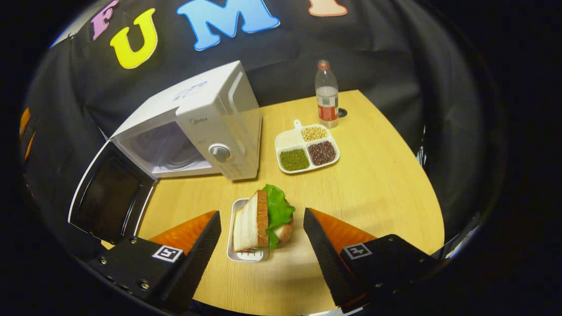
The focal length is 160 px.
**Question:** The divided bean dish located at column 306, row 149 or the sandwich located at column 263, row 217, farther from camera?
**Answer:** The divided bean dish

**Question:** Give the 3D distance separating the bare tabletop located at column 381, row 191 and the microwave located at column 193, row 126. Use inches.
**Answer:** Approximately 15.5 in

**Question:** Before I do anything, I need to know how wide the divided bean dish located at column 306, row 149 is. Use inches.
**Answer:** Approximately 6.2 in

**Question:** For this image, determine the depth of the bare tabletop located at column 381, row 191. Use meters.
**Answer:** Approximately 0.255 m

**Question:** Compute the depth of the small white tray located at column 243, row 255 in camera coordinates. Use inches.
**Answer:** Approximately 9.5 in

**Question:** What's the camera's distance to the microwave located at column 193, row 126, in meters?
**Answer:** Approximately 0.264 m

